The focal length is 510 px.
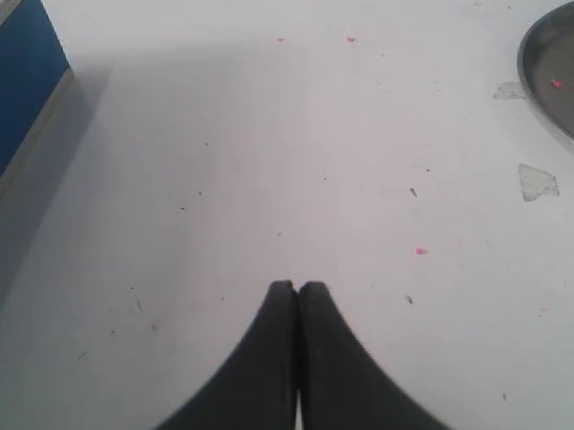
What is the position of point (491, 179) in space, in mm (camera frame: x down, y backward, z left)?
(-22, -310, -123)

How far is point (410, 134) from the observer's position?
34.4 cm

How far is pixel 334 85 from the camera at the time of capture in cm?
39.1

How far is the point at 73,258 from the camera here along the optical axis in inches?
11.79

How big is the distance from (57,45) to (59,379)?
27.8 cm

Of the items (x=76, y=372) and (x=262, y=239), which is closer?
(x=76, y=372)

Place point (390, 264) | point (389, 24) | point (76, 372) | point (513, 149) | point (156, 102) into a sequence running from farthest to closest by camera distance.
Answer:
point (389, 24)
point (156, 102)
point (513, 149)
point (390, 264)
point (76, 372)

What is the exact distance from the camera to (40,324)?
0.893 ft

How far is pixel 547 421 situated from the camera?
218 millimetres

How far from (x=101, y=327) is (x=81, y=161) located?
139mm

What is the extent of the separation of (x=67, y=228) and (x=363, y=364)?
27.4 cm

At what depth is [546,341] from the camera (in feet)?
0.789

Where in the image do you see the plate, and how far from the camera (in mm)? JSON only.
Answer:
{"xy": [555, 68], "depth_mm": 374}

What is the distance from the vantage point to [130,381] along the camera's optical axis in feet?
0.810

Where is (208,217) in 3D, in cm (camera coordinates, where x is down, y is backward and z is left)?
(0.1, -31.1, 4.7)

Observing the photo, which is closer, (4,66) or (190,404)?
(190,404)

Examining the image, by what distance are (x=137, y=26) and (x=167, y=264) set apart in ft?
0.981

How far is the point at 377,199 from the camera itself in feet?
1.010
